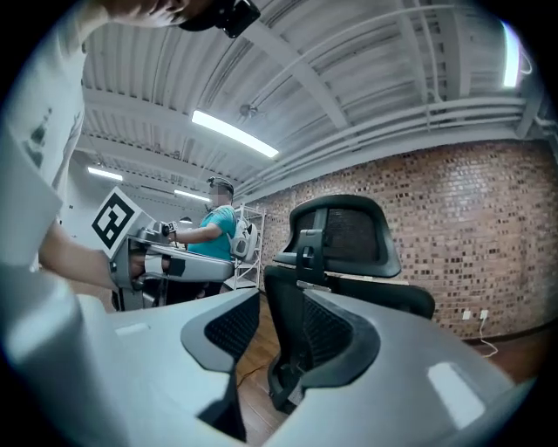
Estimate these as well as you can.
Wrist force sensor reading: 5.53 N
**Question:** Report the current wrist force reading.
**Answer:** The wrist force sensor reads 5.53 N.

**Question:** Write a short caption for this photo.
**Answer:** A gripper's view of an office chair in a room with a brick wall.

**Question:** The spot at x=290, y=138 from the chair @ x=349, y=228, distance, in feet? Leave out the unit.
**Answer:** 7.6

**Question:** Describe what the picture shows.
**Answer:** A wide-angle view past a gripper's two jaws shows a black office chair in front of a brick wall, with a person in a teal shirt and another in a white shirt on the left.

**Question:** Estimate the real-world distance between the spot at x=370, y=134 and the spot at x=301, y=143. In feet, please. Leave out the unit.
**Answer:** 3.9

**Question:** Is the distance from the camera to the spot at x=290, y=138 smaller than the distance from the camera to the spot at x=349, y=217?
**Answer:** nope

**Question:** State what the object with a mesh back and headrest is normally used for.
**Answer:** Sitting on

